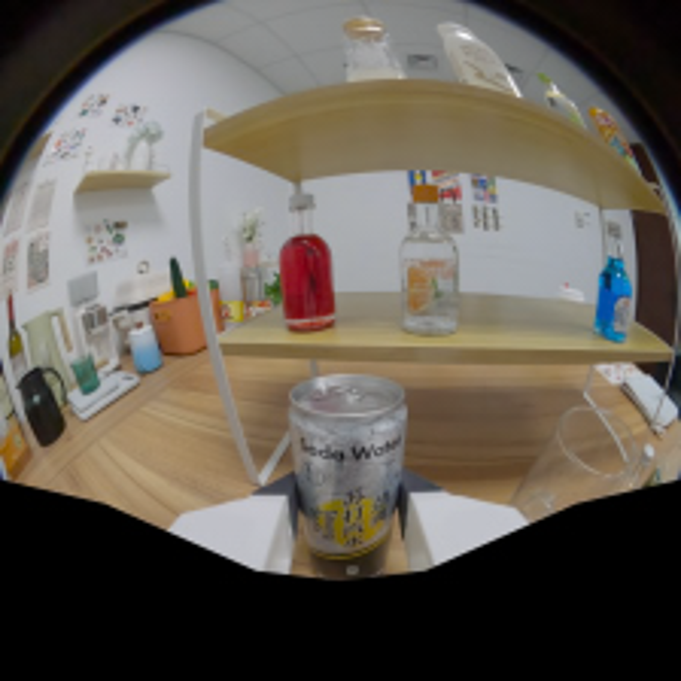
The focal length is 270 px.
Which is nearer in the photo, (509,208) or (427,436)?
(427,436)

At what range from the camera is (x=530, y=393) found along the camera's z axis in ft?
1.133

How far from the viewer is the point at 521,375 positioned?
0.404m

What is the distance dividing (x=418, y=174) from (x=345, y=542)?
2.070m

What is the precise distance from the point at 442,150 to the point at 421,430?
0.317 m

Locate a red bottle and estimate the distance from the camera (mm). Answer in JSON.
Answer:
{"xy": [308, 269], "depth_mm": 172}

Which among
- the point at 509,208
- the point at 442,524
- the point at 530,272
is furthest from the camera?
the point at 530,272

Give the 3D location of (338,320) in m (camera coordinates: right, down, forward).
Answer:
(-0.001, -0.018, 0.215)

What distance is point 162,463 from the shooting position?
0.822 ft

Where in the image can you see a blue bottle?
(612, 296)

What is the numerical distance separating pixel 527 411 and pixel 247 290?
0.645 metres

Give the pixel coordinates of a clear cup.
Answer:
[585, 457]

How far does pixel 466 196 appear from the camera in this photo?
61.27 inches

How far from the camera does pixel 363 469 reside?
8.9cm

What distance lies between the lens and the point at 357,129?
0.513 feet

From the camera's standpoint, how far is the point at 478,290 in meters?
1.775

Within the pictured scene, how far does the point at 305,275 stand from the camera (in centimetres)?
17.3

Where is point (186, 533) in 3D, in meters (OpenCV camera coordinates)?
(-0.047, 0.059, 0.054)

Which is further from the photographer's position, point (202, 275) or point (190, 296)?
point (190, 296)

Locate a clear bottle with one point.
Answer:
[430, 275]

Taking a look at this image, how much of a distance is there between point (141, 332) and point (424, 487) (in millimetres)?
641
